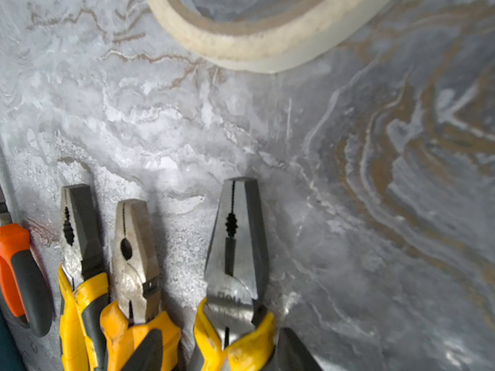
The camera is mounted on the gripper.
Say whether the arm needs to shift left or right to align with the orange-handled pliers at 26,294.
left
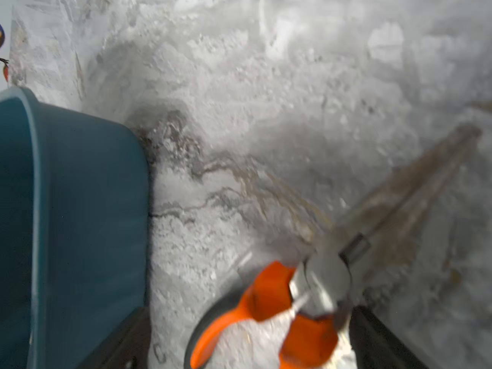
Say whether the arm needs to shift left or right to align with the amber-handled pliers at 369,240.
right
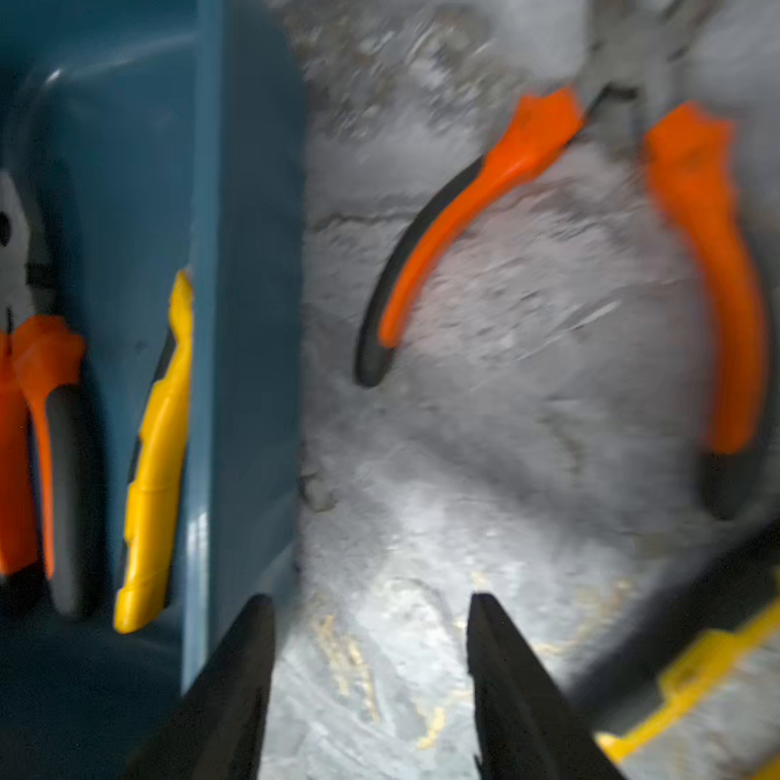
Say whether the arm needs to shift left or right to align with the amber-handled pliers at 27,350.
left
